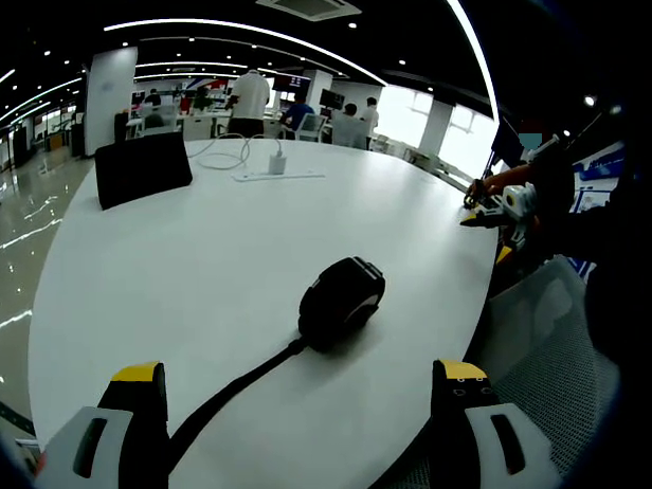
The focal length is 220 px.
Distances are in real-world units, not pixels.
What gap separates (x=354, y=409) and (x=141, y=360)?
0.675 feet

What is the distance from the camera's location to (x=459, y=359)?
0.781 feet

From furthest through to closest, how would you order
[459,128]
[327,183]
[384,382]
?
[459,128], [327,183], [384,382]

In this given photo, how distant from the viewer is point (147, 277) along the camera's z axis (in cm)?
21.2

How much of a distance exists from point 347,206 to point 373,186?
0.907 feet

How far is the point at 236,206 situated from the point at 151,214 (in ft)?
0.55

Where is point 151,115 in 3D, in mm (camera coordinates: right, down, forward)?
(-2036, -1605, 1765)

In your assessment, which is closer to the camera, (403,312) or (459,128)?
(403,312)

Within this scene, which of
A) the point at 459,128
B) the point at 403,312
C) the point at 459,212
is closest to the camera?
the point at 403,312

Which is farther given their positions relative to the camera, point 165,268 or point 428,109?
point 428,109

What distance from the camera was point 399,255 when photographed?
16.23 inches

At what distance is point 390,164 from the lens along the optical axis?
139.8 centimetres

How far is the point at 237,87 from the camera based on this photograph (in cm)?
230.7

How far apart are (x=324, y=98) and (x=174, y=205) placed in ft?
14.00

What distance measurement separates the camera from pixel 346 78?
19.146ft

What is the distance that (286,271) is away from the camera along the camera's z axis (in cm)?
29.6

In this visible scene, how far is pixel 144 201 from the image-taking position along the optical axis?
0.34 m

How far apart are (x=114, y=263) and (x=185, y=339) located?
0.17m

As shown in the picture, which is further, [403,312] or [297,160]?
[297,160]

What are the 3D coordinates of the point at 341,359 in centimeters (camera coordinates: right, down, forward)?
(1.7, 11.7, 20.9)

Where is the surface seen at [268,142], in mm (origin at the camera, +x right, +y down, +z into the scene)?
(-278, -513, 1017)

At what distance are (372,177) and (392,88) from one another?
624.2 centimetres

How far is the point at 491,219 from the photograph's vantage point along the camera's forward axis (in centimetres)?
40.7
